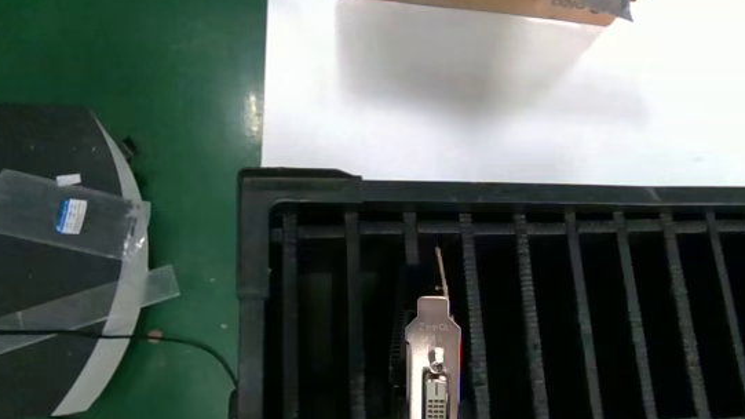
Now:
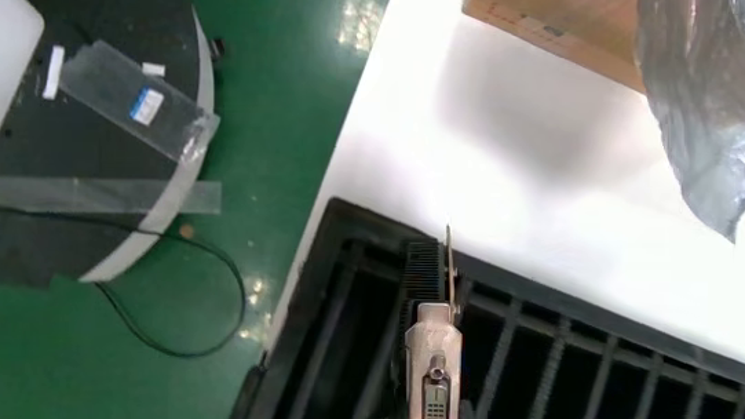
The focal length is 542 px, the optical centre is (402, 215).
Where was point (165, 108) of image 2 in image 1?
[92, 211]
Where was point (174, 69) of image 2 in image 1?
[89, 173]
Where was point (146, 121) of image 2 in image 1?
[76, 231]
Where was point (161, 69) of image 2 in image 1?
[77, 177]
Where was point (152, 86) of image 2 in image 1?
[72, 195]
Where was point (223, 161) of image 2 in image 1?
[170, 252]
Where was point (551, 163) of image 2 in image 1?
[470, 100]
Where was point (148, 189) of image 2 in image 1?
[98, 296]
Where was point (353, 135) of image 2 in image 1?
[275, 133]
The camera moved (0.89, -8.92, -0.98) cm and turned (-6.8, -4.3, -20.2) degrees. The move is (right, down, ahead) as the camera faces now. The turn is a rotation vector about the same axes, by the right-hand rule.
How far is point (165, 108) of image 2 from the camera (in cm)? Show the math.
In image 1: (92, 211)
Lens distortion: small
Corrected for the turn = (92, 211) rotated by (6.8, 4.3, 20.2) degrees = (169, 51)
Disparity in y = 51 - 108 = -57 px
Pixels from centre = 51 - 215 = -164 px
Depth = (focal length · move down - pixels from centre · move ahead) / disparity = (542 · (-8.92) - (-164) · (-0.98)) / (-57) = (-4834.64 - 160.72) / (-57) = -4995.36 / (-57) = 87.6 cm
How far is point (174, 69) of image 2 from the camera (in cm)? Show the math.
In image 1: (89, 173)
Lens distortion: small
Corrected for the turn = (89, 173) rotated by (6.8, 4.3, 20.2) degrees = (177, 13)
Disparity in y = 13 - 69 = -56 px
Pixels from centre = 13 - 215 = -202 px
Depth = (focal length · move down - pixels from centre · move ahead) / disparity = (542 · (-8.92) - (-202) · (-0.98)) / (-56) = (-4834.64 - 197.96) / (-56) = -5032.6 / (-56) = 89.9 cm
